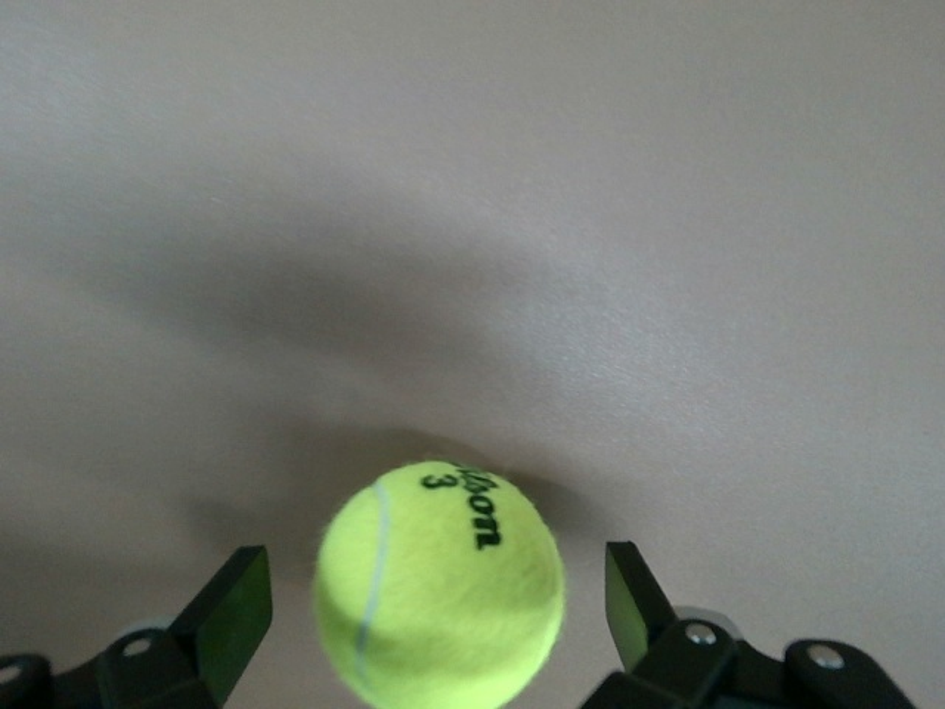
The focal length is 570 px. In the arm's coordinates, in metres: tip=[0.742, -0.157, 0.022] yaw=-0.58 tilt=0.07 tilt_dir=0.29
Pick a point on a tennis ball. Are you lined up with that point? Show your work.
Tennis ball: pixel (437, 590)
Spot straight below the gripper: (438, 564)
Offset right in the picture ≈ 0.000 m
Offset up in the picture ≈ 0.006 m (as if seen from straight overhead; perspective puts the point's pixel below the landing spot)
Picture right, in the arm's axes = (cos(yaw), sin(yaw)) = (cos(-0.58), sin(-0.58)) = (0.836, -0.548)
Picture up, in the arm's axes = (-sin(yaw), cos(yaw)) = (0.548, 0.836)
Move = offset right · picture right + offset up · picture up = 0.000 · (0.836, -0.548) + 0.006 · (0.548, 0.836) = (0.003, 0.005) m
Goal = tip + move = (0.742, -0.157) + (0.003, 0.005) = (0.745, -0.152) m
Length of the move = √(0.003² + 0.005²) = 0.006 m
Lined up (within 0.02 m)? 0.006 < 0.02, so yes
